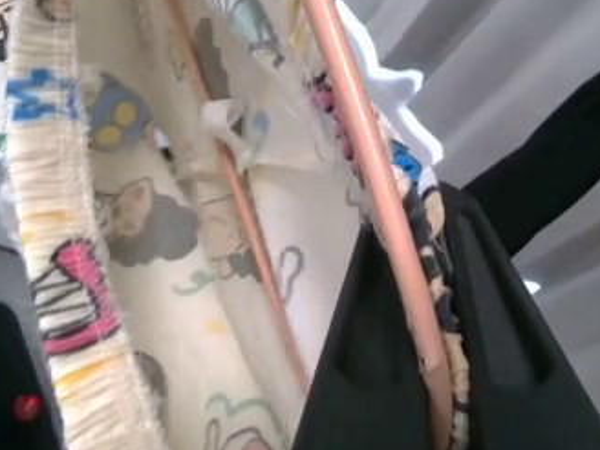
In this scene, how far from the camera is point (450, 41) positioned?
1.297 metres

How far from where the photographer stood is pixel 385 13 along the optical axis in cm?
142.9

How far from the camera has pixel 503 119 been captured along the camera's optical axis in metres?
1.174

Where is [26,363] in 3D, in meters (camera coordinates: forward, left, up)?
(0.740, 0.322, -0.164)

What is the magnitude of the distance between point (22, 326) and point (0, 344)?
31mm

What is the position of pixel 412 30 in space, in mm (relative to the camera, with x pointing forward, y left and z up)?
(1359, -267, 461)

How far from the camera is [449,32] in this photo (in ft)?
4.234

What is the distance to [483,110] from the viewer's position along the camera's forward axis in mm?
1236

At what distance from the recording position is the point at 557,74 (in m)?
1.043

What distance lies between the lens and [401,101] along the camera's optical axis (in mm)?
1467

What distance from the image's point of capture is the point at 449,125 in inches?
53.19

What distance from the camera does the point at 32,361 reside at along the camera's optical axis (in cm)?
74.6

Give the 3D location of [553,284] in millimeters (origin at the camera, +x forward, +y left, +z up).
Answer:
(1265, -570, -134)
